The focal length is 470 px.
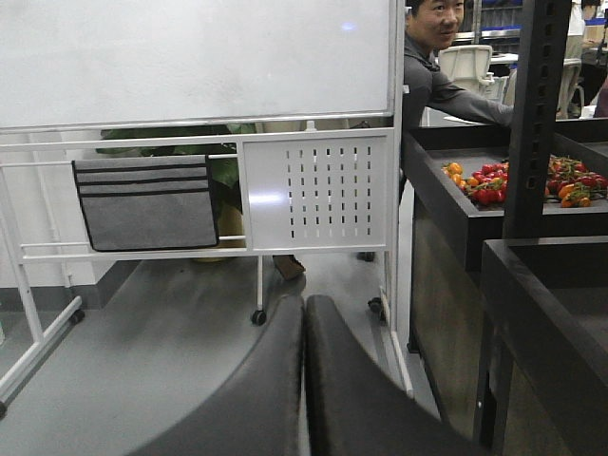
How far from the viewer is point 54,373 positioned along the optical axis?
1.60 metres

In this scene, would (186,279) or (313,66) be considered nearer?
(313,66)

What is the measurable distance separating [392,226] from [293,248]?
0.31 meters

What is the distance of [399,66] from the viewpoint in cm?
125.0

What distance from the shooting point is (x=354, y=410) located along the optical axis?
0.07 meters

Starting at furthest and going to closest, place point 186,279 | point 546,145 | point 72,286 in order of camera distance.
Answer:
point 186,279, point 72,286, point 546,145

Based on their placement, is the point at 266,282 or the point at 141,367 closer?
the point at 141,367

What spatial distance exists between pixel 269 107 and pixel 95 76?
1.578ft

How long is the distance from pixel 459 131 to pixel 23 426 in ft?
5.07

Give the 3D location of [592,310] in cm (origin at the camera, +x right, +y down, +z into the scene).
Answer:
(37.8, 12.6, 61.7)

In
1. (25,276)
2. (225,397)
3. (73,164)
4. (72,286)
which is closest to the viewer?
(225,397)

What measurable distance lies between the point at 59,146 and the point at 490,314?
4.062ft

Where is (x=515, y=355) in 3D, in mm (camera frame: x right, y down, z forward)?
(260, 174, 578)

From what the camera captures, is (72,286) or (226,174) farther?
(72,286)

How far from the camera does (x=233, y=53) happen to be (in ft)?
4.15

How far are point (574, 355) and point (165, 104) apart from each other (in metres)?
1.17

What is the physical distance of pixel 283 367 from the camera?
83 millimetres

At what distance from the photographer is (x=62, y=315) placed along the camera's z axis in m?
1.78

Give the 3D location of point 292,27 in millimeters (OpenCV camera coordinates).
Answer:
(-27, -490, 1236)

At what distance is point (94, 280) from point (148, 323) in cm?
30.4

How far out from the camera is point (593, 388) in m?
0.42

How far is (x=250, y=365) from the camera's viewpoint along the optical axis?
3.31 inches

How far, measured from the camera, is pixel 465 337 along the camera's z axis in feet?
3.21
